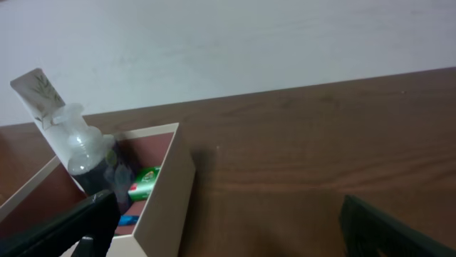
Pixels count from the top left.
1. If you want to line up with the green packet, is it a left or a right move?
left
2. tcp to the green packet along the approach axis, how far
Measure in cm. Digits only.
19.7
